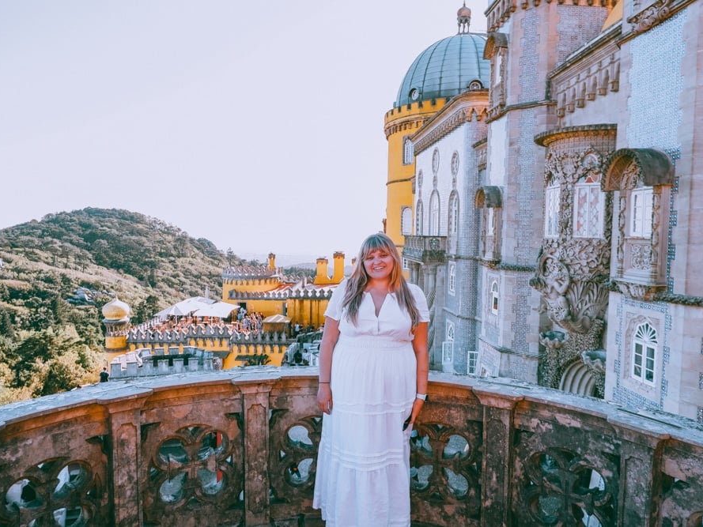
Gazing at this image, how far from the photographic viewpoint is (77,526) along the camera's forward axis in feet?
9.37

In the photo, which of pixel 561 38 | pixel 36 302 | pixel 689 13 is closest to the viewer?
pixel 689 13

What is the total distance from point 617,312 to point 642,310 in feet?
2.31

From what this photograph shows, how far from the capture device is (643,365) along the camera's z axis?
7660 millimetres

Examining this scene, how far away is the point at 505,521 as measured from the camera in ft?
10.1

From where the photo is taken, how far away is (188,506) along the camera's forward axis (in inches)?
127

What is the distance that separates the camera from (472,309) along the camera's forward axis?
17.0 m

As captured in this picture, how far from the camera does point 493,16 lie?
13576mm

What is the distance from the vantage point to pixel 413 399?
294 cm

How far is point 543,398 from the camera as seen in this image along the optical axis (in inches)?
115

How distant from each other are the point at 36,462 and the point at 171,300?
6116cm

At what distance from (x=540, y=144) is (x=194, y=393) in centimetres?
905

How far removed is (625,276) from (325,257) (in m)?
31.6

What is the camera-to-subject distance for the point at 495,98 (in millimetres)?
13466

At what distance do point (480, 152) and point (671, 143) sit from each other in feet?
31.8

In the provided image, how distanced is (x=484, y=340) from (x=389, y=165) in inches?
709

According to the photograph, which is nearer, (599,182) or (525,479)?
(525,479)

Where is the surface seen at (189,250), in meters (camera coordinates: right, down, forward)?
(-26.04, -2.15, 79.40)

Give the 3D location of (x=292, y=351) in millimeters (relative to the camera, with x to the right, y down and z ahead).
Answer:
(-2661, 3940, 22174)

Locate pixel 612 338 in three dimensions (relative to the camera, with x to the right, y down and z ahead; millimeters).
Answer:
(4451, 1282, 8426)

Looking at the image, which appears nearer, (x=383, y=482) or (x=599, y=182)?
(x=383, y=482)

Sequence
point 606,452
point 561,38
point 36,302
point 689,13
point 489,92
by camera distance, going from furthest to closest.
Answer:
point 36,302, point 489,92, point 561,38, point 689,13, point 606,452

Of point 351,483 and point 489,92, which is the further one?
point 489,92
